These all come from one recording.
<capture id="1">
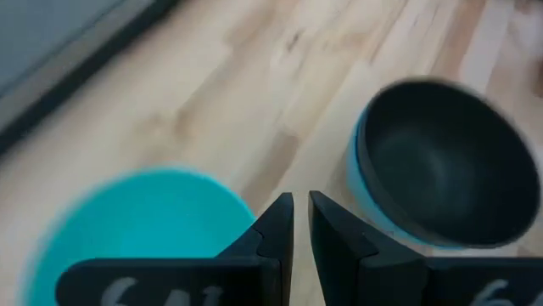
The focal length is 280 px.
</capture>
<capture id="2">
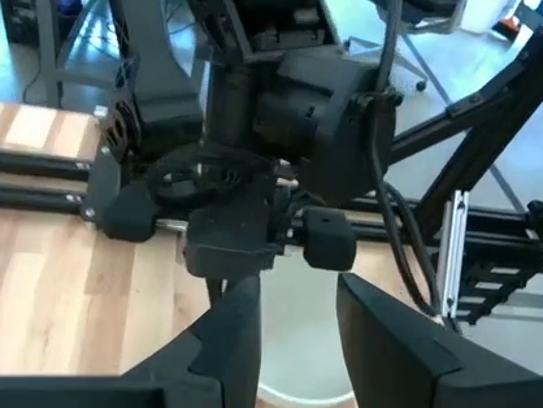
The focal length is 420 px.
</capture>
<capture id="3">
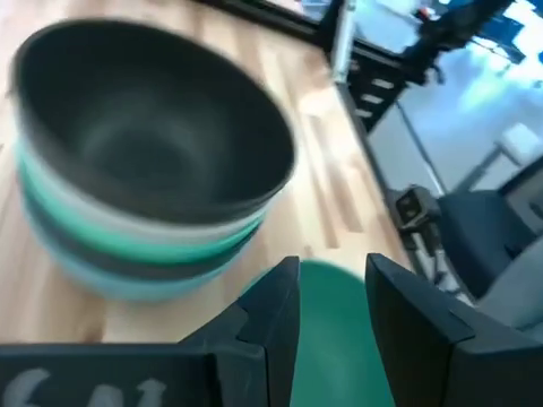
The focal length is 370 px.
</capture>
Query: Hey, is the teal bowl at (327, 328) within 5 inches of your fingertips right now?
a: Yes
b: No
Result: b
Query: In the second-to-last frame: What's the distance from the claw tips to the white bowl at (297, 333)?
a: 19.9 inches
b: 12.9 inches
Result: b
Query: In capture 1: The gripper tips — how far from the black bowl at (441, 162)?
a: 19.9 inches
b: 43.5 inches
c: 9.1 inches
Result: c
